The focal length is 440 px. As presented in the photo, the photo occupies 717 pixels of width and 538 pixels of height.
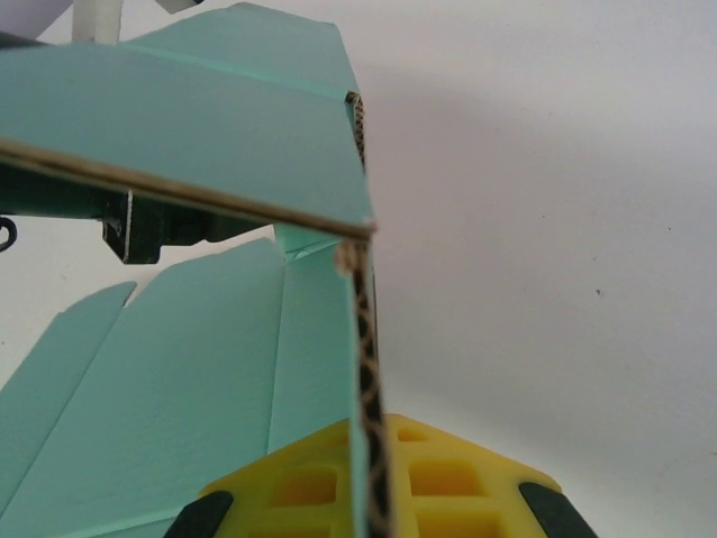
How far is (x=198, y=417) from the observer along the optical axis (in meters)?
0.241

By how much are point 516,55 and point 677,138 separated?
0.128 meters

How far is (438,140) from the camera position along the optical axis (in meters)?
0.311

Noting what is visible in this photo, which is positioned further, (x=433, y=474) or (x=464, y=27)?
(x=464, y=27)

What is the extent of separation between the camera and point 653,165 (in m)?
0.263

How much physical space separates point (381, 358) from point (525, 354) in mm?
78

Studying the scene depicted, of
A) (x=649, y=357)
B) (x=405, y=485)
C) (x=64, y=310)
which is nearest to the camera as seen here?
(x=405, y=485)

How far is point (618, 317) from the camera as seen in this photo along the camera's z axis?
0.229 meters

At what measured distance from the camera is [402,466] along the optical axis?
7.0 centimetres

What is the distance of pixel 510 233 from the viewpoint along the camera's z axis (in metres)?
0.266

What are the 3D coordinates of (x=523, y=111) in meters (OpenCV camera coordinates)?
(0.115, -0.110, 0.304)

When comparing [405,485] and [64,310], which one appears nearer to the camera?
[405,485]

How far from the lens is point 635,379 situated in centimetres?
21.5

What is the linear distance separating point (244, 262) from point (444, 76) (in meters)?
0.207

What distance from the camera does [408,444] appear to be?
76 mm

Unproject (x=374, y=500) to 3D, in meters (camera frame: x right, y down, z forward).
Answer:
(0.002, 0.032, 0.061)

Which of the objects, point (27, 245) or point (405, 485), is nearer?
point (405, 485)

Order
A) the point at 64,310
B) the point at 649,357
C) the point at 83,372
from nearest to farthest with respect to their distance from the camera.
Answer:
the point at 649,357 → the point at 83,372 → the point at 64,310

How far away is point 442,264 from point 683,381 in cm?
13.4

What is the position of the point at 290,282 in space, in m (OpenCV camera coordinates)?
(-0.045, 0.009, 0.290)

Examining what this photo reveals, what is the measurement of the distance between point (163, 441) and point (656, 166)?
0.326 m

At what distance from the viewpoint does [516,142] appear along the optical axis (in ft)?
0.966

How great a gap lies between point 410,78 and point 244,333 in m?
0.233
